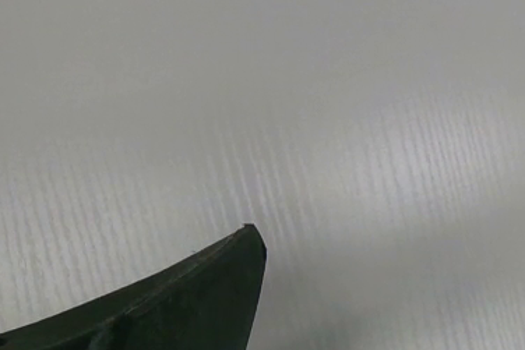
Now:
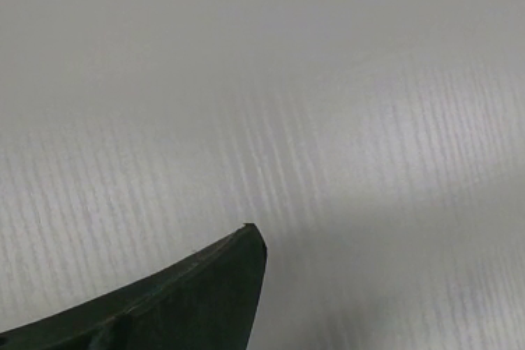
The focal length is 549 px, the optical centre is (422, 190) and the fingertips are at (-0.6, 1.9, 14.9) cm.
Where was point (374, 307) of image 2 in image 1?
[366, 317]
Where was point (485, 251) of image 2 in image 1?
[473, 266]
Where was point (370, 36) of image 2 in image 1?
[360, 61]
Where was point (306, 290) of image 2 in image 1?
[299, 299]
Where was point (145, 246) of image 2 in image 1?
[150, 247]
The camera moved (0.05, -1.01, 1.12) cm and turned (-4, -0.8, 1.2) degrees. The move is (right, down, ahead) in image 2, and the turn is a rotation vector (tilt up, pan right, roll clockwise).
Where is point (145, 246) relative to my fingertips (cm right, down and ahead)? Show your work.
Match in image 1: (150, 247)
Lens distortion: small
With the camera's turn undone = (150, 247) rotated by (4, 0.8, -1.2) degrees = (162, 214)
Parallax in y = 214 − 246 = -32 px
Pixels from centre = 214 − 190 = 24 px
Depth = (focal length × move down − pixels from centre × move ahead) / parallax = (549 × (-1.01) − 24 × 1.12) / (-32) = (-554.49 − 26.88) / (-32) = -581.37 / (-32) = 18.2 cm
Right of the camera = (x − centre x) × depth / focal length = (145 − 422) × 18.2 / 549 = -9.2 cm
Down from the camera = (y − centre y) × depth / focal length = (246 − 190) × 18.2 / 549 = 1.9 cm
Offset = (right, down, depth) − fingertips = (-9.2, 1.9, 18.2) − (-0.6, 1.9, 14.9) = (-8.6, 0.0, 3.3) cm
Between the fingers? no
